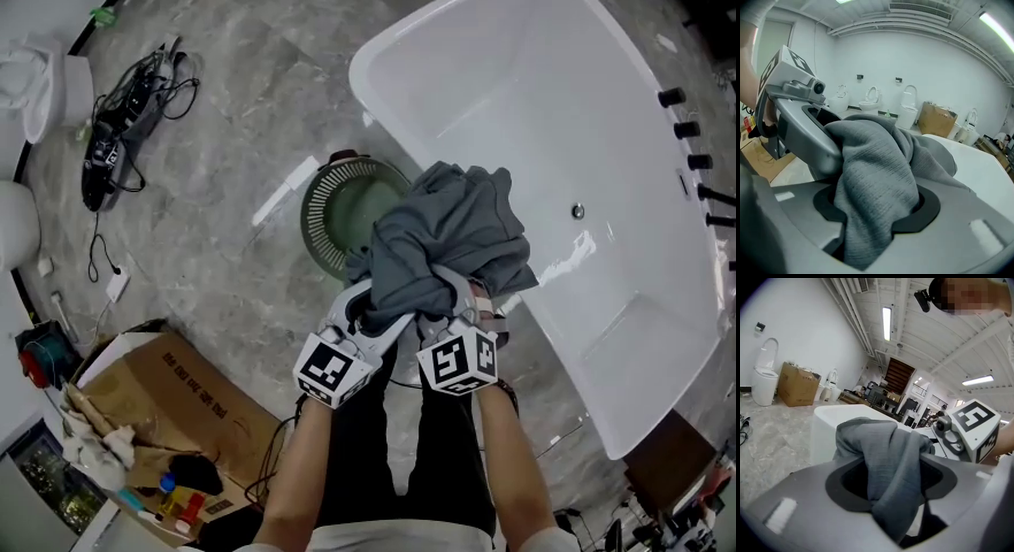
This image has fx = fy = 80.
Depth estimate for point (958, 390), please. (Unit: meters) Digits only.
2.66
distance from camera to point (947, 415), in meters? Digits only.
0.11
Need the farther of point (898, 339) and point (835, 426) from the camera.
point (898, 339)
what is distance of point (880, 357) to the camera
(Unit: meters) Digits only.
3.65
How far is point (880, 357) located from point (898, 339), in meters? Digits only.
1.90
Please tell me the depth of point (822, 363) as seen from the camera. (Unit: meters) Digits only.
1.93
What's the camera depth reading for point (903, 405), in meters? Digits only.
3.45
